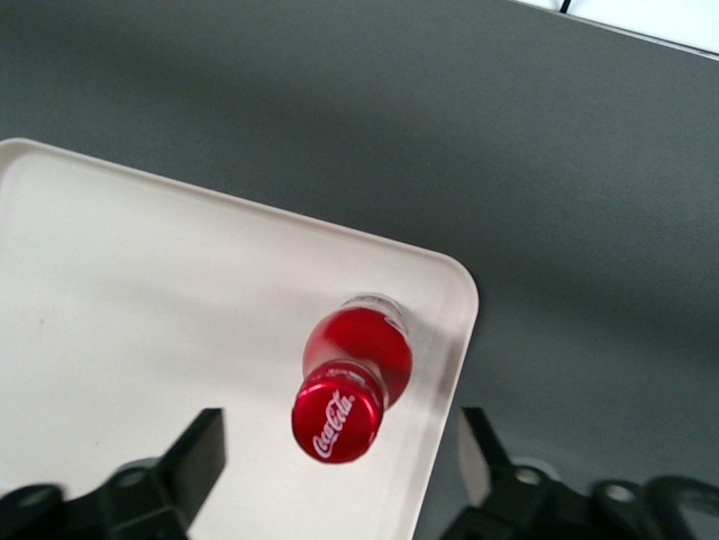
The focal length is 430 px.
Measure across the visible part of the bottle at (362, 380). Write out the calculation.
Real size ≈ 5.6 cm
Edge pixels: (302, 369), (404, 389)
Size in pixels = √((404 - 302)² + (389 - 369)²) = 104 px
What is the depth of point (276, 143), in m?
0.320
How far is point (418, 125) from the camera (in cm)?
31.6
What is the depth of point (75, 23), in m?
0.322
